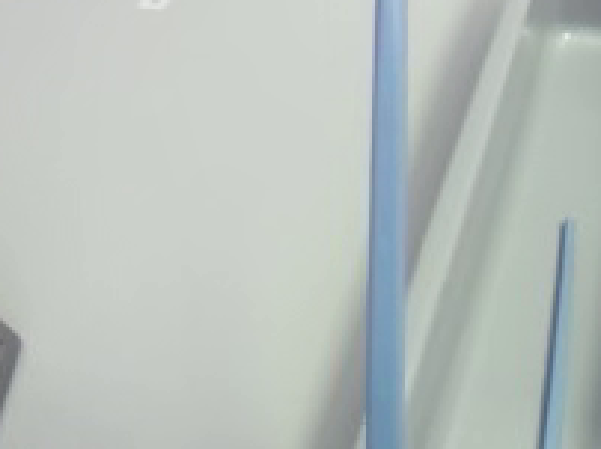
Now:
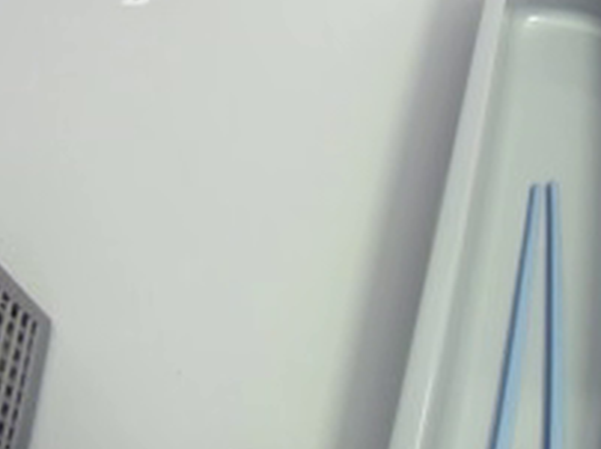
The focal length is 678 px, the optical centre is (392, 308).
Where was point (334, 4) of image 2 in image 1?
[354, 13]
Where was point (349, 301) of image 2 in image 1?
[326, 344]
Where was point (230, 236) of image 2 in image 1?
[209, 261]
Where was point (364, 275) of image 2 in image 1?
[346, 315]
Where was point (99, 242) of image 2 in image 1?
[77, 258]
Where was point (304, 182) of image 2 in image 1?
[295, 207]
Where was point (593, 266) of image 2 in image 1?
out of view
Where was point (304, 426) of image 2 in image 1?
out of view
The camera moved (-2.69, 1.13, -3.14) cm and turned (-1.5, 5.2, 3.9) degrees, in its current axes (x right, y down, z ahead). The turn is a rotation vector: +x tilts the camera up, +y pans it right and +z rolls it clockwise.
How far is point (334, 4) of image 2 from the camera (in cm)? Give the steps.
In image 1: (354, 13)
Lens distortion: too large to triangulate
Depth: about 34.2 cm
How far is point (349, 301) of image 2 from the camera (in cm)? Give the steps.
In image 1: (326, 344)
Lens distortion: small
With the camera's turn undone = (326, 344) rotated by (1.5, -5.2, -3.9) degrees = (265, 333)
Shift in x = 265 - 349 = -84 px
Pixels from centre = 265 - 392 = -127 px
Depth = (focal length * move right - pixels from centre * move ahead) / shift = (678 * (-2.69) - (-127) * (-3.14)) / (-84) = (-1823.82 - 398.78) / (-84) = -2222.6 / (-84) = 26.5 cm
